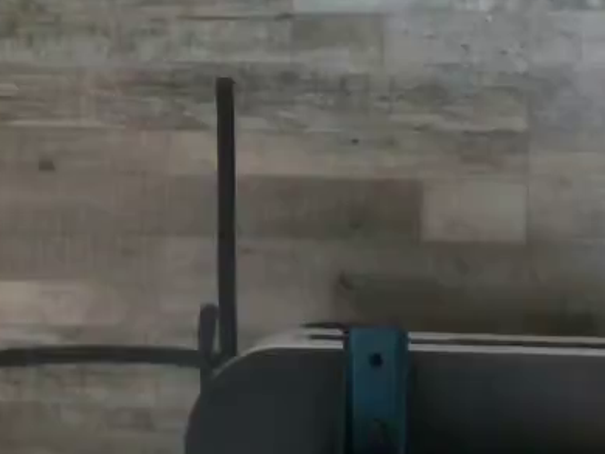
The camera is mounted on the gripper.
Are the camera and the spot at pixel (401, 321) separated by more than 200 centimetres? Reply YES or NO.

NO

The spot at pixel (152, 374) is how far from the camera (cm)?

101.3 centimetres

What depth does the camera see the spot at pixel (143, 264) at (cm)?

101.3 centimetres

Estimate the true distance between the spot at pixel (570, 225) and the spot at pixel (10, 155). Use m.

0.600 metres

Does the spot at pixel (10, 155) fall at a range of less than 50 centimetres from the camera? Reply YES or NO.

NO

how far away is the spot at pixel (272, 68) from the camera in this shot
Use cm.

98.2 centimetres

